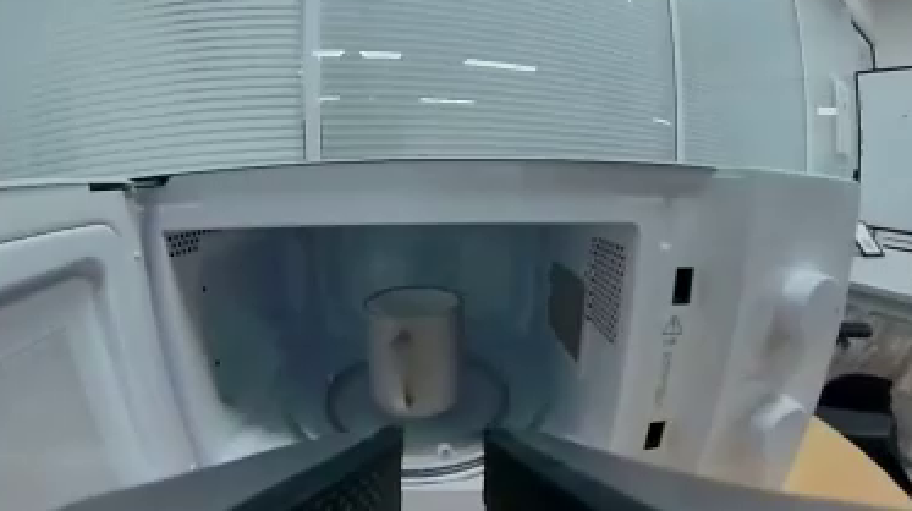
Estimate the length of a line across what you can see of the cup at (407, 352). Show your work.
Real size ≈ 7.0 cm
Opposite edges: (370, 352), (460, 352)
Size in pixels = 460 - 370 = 90 px
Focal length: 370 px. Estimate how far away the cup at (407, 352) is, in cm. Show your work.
Distance from the camera = focal length × real size / size in pixels = 370 × 7.0 / 90 = 28.8 cm
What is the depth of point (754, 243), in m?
0.154
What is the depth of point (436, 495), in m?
0.224
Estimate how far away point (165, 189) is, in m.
0.185
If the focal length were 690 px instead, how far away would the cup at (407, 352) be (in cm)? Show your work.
Distance from the camera = focal length × real size / size in pixels = 690 × 7.0 / 90 = 53.7 cm
